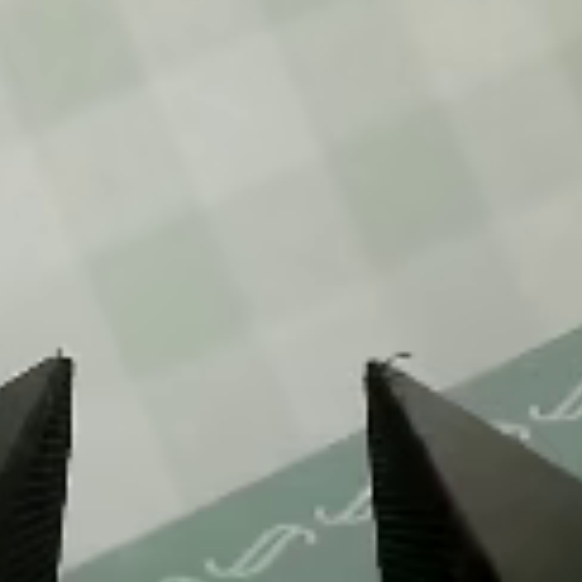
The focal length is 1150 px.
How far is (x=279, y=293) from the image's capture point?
339 millimetres

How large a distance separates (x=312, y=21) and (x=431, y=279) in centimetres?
8.6

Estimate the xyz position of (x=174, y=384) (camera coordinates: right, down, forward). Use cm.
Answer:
(-3.4, 2.7, 33.5)

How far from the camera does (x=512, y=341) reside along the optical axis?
0.347 meters

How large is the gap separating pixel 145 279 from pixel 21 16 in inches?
3.42

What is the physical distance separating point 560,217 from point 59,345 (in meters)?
0.155

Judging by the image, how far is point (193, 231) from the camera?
338 mm

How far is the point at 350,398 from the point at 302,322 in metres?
0.026

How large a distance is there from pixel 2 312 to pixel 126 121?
0.219 feet

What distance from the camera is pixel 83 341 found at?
0.333 m

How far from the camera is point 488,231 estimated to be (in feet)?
1.140

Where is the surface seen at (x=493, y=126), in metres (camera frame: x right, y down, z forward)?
(0.061, -0.050, 0.349)

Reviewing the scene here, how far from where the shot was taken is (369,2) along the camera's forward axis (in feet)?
1.134

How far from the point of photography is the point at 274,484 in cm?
33.7

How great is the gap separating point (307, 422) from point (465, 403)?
1.85 inches

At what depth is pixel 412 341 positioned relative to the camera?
1.127 ft

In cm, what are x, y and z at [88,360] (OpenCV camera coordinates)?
(-5.9, 2.0, 33.3)

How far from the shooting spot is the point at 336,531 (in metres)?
0.338
